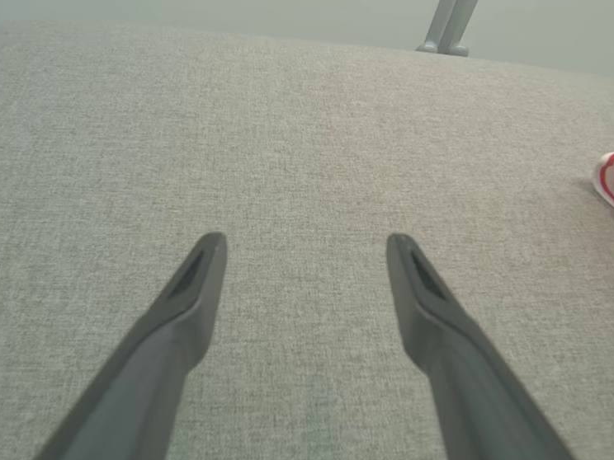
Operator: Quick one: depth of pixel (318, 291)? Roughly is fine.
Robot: roughly 7 inches
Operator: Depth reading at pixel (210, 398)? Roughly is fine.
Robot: roughly 6 inches
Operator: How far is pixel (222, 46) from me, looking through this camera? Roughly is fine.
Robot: roughly 13 inches
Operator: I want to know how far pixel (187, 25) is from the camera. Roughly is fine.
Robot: roughly 24 inches
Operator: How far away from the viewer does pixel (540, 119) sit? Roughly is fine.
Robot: roughly 12 inches
